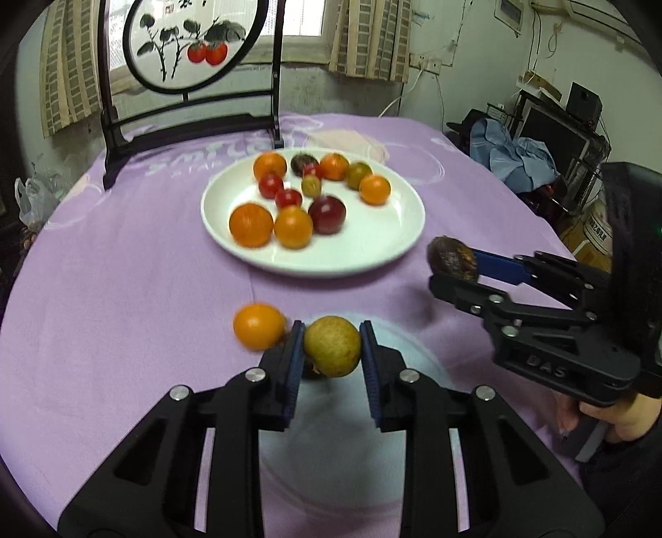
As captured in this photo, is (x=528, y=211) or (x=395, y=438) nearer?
(x=395, y=438)

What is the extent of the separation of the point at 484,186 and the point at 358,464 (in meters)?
0.47

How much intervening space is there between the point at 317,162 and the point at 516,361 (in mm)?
339

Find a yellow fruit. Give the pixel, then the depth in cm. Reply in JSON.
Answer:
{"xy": [332, 350], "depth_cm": 10.4}

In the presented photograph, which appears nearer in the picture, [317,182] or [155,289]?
[155,289]

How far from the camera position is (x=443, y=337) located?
199 mm

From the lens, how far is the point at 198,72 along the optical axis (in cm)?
29.5

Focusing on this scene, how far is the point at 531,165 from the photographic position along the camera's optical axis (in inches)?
30.23

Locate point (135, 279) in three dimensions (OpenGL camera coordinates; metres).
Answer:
(-0.194, -0.017, -0.198)

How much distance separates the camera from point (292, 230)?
0.23 m

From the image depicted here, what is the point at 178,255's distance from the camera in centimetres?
22.7

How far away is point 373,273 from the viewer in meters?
0.24

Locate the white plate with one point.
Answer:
(389,243)

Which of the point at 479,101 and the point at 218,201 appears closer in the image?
the point at 218,201

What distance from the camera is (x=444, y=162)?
429 millimetres

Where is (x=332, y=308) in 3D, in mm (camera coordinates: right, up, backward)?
(1, -38, -210)

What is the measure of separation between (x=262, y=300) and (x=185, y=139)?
1.261 feet

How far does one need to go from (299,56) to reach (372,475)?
116.8 centimetres

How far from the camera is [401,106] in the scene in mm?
1020
